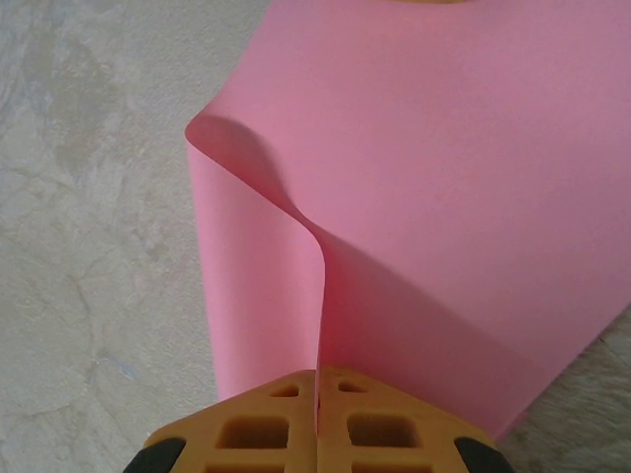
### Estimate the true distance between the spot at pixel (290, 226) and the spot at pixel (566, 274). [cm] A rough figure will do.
My estimate is 6 centimeters.

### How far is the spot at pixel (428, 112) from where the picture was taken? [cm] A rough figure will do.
Estimated at 8 centimeters.

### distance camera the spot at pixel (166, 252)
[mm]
127 millimeters, roughly.

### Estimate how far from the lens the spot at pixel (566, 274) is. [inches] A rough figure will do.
3 inches.

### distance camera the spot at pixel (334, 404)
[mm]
74 millimeters, roughly.

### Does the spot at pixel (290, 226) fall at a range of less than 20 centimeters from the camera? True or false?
True

